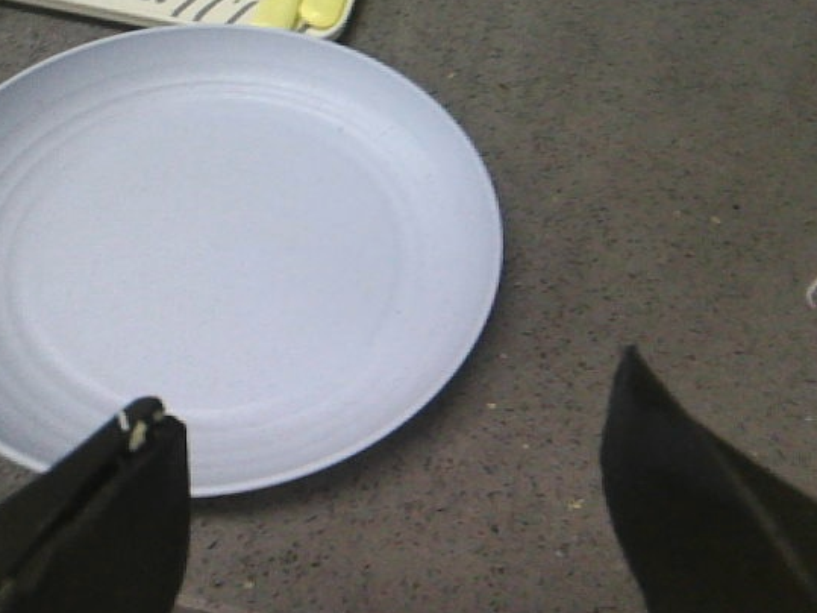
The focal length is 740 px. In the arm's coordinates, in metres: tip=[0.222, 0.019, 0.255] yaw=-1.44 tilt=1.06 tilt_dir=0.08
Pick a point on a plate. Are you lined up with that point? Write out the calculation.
Plate: at (234, 223)
Going straight down, the gripper lands: below the picture
Gap right in the picture ≈ -0.056 m
Gap up in the picture ≈ 0.164 m
Picture right, in the arm's axes = (cos(yaw), sin(yaw)) = (cos(-1.44), sin(-1.44)) = (0.130, -0.991)
Picture up, in the arm's axes = (-sin(yaw), cos(yaw)) = (0.991, 0.130)
Move = gap right × picture right + gap up × picture up = -0.056 × (0.130, -0.991) + 0.164 × (0.991, 0.130) = (0.155, 0.077) m
New position = tip + move = (0.222, 0.019) + (0.155, 0.077) = (0.377, 0.096) m
Length of the move = √(0.155² + 0.077²) = 0.173 m
Lined up (within 0.02 m)? 0.173 ≥ 0.02, so no
